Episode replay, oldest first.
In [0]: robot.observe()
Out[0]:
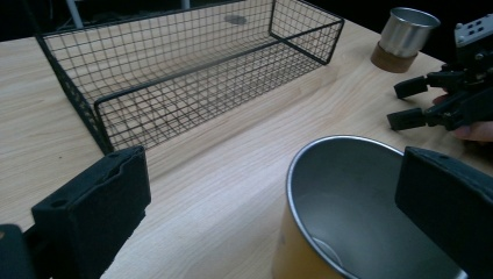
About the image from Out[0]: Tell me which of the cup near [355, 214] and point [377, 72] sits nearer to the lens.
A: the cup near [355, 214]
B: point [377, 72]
A
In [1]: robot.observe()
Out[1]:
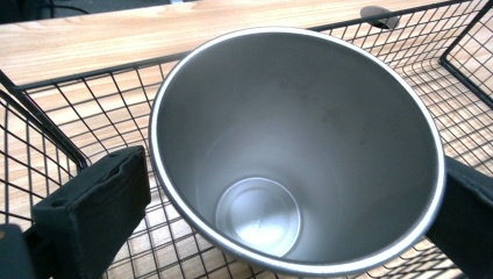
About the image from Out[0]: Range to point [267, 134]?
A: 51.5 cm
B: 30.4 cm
B
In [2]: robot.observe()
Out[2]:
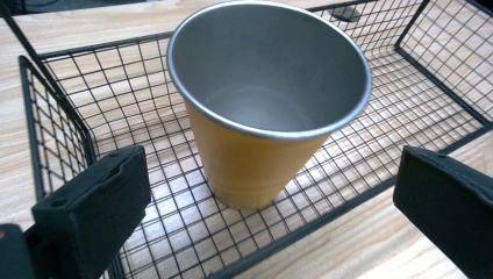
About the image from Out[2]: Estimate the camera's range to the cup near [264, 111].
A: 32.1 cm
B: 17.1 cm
B
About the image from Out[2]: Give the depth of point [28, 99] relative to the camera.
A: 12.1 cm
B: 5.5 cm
A
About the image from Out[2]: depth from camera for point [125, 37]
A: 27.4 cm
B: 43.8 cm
A
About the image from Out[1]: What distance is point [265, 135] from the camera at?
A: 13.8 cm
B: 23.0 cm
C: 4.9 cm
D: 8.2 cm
A
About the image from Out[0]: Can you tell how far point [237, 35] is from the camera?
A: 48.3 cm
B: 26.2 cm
A
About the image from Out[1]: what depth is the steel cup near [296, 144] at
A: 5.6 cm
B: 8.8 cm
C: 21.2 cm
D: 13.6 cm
D
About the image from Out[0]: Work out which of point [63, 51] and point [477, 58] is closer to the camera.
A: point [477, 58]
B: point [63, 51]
A
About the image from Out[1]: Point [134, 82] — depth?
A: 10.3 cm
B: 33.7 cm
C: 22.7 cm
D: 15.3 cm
C
